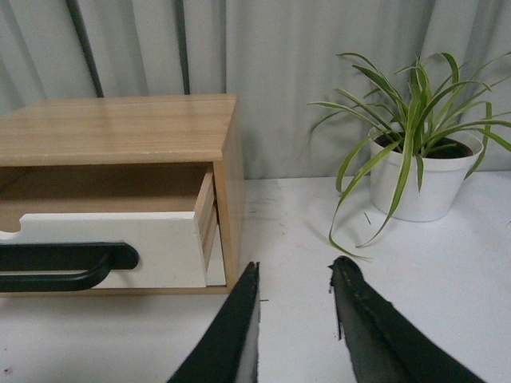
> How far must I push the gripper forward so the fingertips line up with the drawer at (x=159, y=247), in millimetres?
About 129 mm.
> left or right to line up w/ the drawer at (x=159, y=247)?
Left.
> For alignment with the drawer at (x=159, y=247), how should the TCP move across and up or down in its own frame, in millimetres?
88 mm to the left; 99 mm down.
